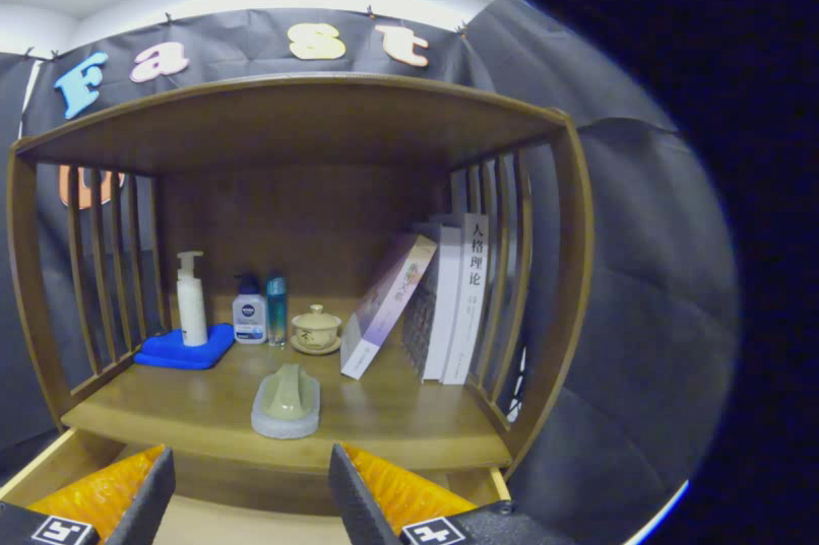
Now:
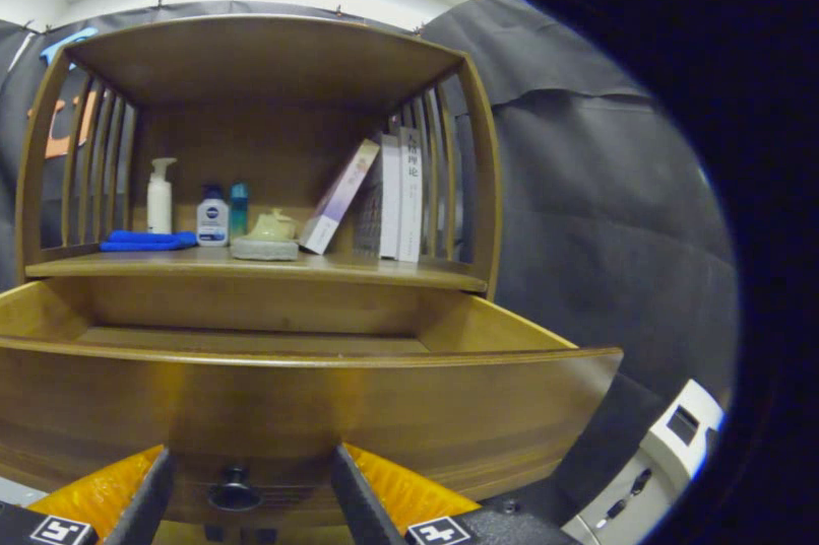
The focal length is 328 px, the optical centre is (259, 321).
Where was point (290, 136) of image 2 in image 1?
[332, 209]
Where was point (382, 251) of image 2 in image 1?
[426, 373]
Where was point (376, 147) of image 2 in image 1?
[432, 247]
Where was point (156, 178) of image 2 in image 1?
[184, 274]
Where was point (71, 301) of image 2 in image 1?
hidden
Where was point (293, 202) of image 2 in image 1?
[336, 290]
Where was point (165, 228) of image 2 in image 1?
[199, 335]
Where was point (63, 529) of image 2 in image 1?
on the gripper
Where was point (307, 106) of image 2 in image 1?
[351, 165]
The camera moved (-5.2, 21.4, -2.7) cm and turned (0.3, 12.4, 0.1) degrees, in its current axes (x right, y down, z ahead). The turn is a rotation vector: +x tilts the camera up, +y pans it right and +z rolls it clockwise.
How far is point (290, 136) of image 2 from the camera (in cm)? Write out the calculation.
Same point in image 1: (332, 209)
Lens distortion: too large to triangulate
Estimated depth ≈ 56.1 cm
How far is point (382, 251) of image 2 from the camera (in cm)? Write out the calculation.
Same point in image 1: (426, 373)
Lens distortion: too large to triangulate
Estimated depth ≈ 48.1 cm
